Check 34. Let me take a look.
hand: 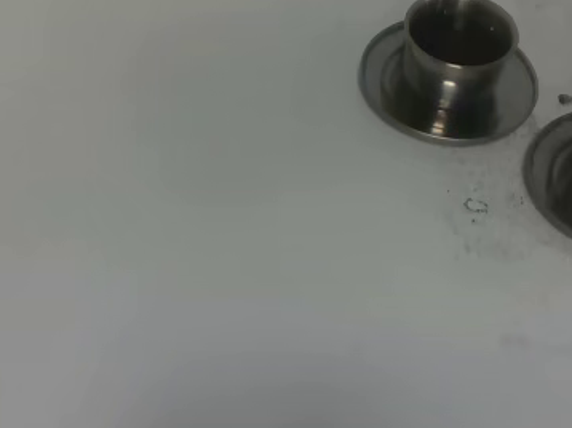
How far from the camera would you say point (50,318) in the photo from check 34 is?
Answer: About 0.413 meters from the camera.
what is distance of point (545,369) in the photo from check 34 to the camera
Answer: The depth is 0.413 meters.
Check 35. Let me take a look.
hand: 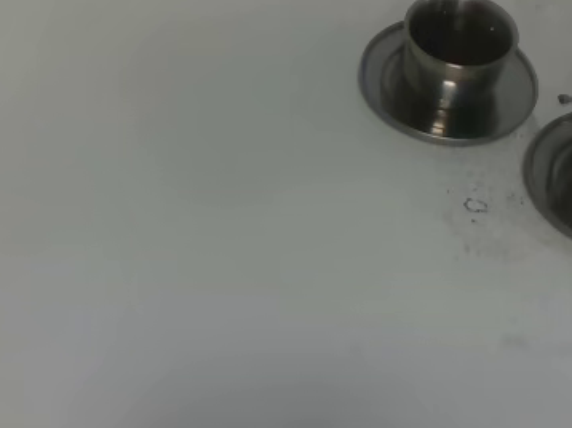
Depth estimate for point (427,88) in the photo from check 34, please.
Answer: Depth: 0.494 meters.
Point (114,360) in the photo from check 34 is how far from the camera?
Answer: It's roughly 0.402 meters from the lens.
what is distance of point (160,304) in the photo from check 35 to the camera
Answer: It's about 0.421 meters away.
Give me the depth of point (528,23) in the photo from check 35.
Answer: I'd say 0.566 meters.
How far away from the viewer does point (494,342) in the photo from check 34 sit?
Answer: About 0.420 meters from the camera.
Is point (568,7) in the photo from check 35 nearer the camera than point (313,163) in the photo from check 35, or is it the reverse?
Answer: Point (313,163) in the photo from check 35 is closer to the camera.
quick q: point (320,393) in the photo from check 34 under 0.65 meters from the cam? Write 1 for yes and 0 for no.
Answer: 1
